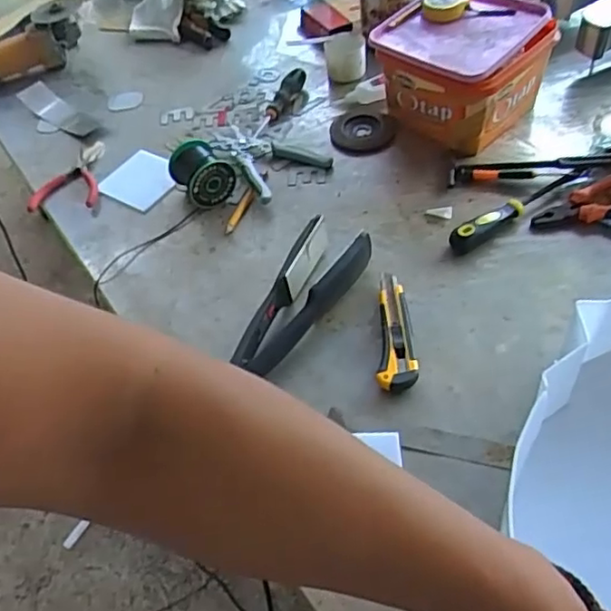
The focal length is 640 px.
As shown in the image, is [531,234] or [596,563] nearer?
[596,563]

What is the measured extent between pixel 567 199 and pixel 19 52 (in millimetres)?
994

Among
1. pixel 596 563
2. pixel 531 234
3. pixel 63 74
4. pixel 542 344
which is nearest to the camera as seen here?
pixel 596 563

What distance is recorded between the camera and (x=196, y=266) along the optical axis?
0.841 m

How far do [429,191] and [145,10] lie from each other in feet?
2.524

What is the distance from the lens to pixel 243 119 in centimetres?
103.0

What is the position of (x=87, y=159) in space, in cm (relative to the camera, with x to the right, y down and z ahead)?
(-34.3, -23.0, 100.1)

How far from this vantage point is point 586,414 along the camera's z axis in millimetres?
650

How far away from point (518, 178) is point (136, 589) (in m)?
1.082

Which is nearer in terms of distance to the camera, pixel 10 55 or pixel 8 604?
pixel 10 55

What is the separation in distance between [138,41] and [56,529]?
3.445 ft

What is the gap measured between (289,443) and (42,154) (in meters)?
0.943

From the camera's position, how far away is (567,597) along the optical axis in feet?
1.047

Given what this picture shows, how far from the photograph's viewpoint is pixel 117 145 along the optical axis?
101.2 centimetres

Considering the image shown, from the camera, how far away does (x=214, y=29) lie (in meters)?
1.233

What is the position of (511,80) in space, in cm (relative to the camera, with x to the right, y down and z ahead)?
(27.5, -30.0, 84.9)

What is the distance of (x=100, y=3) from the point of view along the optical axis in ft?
4.673

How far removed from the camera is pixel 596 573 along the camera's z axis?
57.9cm

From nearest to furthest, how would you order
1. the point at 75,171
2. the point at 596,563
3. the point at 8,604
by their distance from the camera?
the point at 596,563, the point at 75,171, the point at 8,604

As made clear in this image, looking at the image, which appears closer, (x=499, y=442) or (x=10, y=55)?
(x=499, y=442)

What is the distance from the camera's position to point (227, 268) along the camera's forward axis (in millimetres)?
822

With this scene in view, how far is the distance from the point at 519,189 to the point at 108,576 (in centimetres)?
111.2

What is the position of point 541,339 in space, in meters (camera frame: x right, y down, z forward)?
(0.260, 0.037, 0.702)
